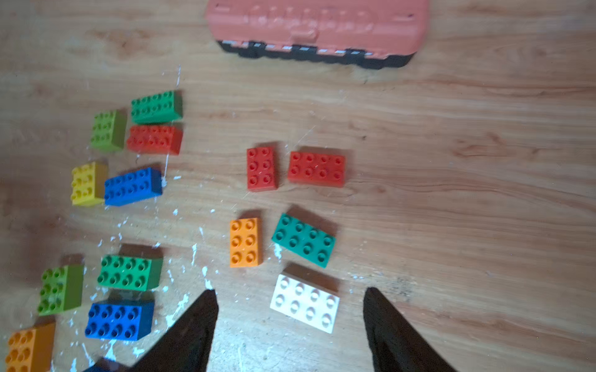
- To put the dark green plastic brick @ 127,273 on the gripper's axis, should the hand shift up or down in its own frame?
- down
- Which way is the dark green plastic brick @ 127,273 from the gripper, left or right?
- left
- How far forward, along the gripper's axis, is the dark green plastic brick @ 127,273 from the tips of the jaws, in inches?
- 4.2 in
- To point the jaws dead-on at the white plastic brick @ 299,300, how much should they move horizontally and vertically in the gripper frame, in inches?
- right by 0.2 in, down by 4.1 in
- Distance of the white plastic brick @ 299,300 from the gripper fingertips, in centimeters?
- 13.0 cm
